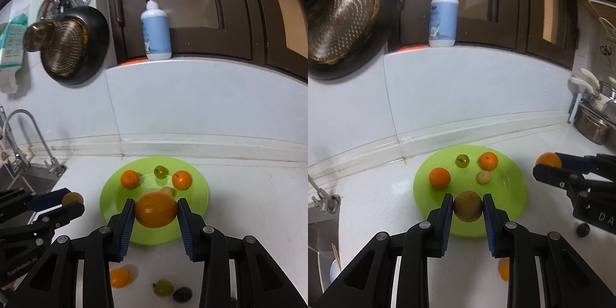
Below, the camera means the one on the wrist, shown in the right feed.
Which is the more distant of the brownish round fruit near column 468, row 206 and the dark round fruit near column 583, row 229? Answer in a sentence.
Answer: Of the pair the brownish round fruit near column 468, row 206 and the dark round fruit near column 583, row 229, the one farther out is the dark round fruit.
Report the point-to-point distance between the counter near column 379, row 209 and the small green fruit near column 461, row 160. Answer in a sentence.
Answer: The distance from the counter near column 379, row 209 to the small green fruit near column 461, row 160 is 19.6 cm.
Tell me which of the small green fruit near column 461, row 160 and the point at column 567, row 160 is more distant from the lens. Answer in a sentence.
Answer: For the small green fruit near column 461, row 160 versus the point at column 567, row 160, the deeper object is the small green fruit near column 461, row 160.
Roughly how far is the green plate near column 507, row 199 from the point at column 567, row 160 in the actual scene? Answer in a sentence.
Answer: The distance from the green plate near column 507, row 199 to the point at column 567, row 160 is 14.4 cm.
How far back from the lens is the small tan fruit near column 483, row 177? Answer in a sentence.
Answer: The small tan fruit near column 483, row 177 is at a depth of 27.3 cm.
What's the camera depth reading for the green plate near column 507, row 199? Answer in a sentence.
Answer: The green plate near column 507, row 199 is at a depth of 24.9 cm.
